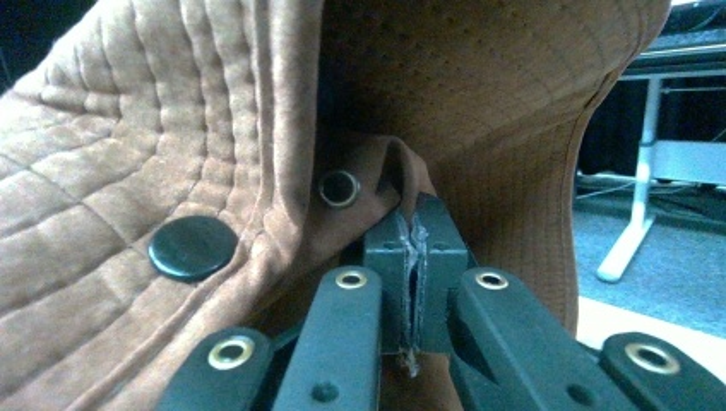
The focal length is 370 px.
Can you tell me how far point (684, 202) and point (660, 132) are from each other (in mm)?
405

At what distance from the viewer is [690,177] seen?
4.523 feet

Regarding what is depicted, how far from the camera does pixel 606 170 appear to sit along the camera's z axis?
178.0 cm

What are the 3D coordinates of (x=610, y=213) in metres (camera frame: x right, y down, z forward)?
(1.132, 0.037, 1.687)

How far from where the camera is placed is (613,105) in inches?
62.88

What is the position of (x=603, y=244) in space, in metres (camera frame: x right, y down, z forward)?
(0.981, 0.158, 1.505)

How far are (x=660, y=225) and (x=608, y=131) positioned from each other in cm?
45.4

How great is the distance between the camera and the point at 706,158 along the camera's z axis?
4.371 ft

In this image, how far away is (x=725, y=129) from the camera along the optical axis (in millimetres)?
1346

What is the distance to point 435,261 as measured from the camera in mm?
80

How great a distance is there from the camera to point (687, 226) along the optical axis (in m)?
1.51

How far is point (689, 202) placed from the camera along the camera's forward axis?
1599 mm

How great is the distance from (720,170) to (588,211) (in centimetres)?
49.2

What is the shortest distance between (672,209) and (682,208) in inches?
1.44

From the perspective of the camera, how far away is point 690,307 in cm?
115.0

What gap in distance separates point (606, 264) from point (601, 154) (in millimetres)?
635

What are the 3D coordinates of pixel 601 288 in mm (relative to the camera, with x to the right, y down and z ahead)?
(832, 290, 1285)

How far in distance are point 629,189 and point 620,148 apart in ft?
0.76
